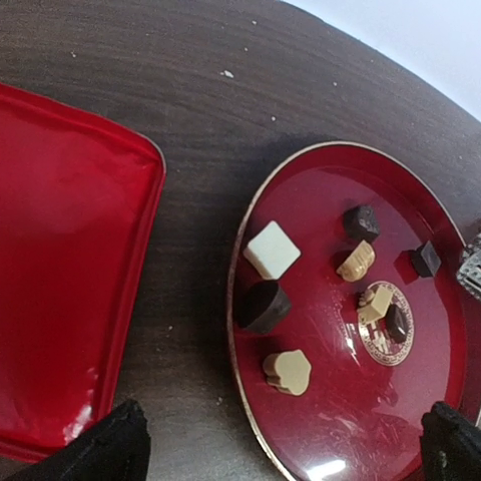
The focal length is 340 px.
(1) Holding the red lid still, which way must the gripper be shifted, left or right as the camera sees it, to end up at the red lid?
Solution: left
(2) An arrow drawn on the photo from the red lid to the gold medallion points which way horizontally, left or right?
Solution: right
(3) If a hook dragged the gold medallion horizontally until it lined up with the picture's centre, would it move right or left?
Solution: left
